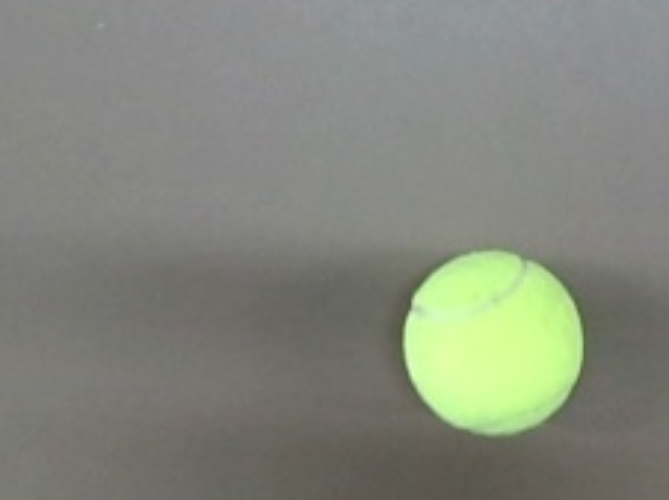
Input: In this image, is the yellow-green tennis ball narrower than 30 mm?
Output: nope
